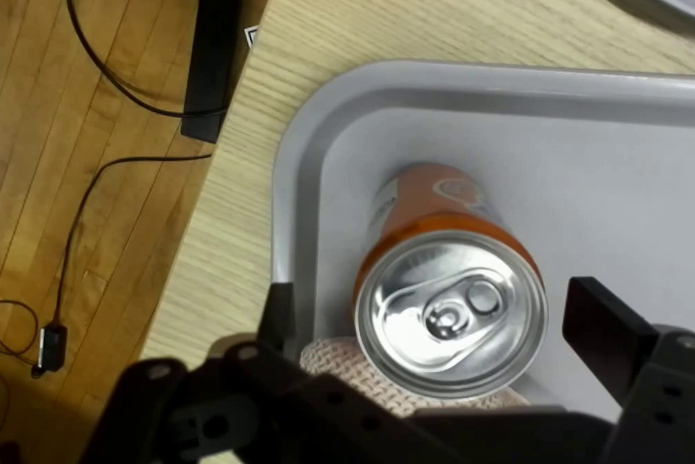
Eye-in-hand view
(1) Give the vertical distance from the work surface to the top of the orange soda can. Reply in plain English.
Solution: Measured up from the work surface, the highest point of the orange soda can is at 10.7 cm.
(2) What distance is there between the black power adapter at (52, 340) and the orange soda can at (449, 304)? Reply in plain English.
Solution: The Euclidean distance from the black power adapter at (52, 340) to the orange soda can at (449, 304) measures 125.2 cm.
